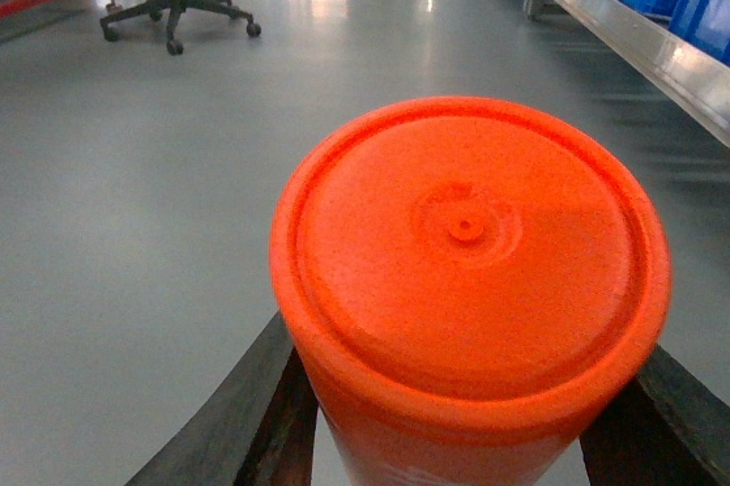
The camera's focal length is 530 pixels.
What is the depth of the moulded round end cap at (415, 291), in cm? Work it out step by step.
True span ~ 4.7 cm
Edges: (274, 291), (670, 291)
Span in the image = 670 - 274 = 396 px
Depth = focal length * true span / span in the image = 530 * 4.7 / 396 = 6.3 cm
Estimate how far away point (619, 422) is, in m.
0.075
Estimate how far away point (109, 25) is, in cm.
216.4
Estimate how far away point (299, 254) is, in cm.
6.3
